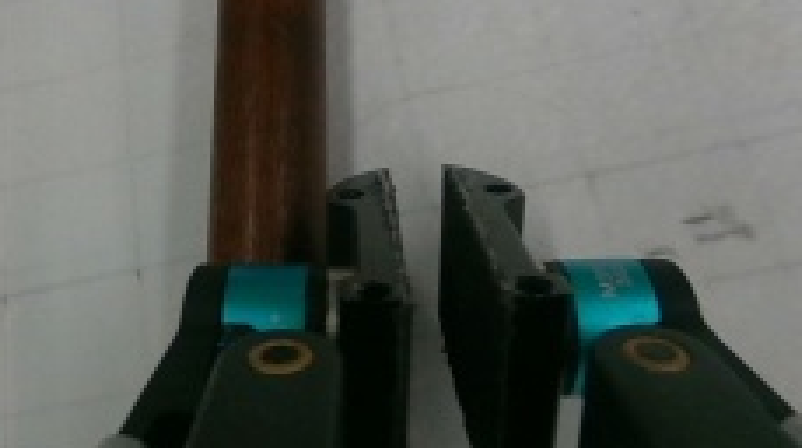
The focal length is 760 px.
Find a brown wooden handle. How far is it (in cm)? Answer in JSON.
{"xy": [271, 180], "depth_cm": 9.3}
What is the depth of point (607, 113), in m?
0.116
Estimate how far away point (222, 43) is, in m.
0.113
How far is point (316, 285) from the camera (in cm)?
8.2
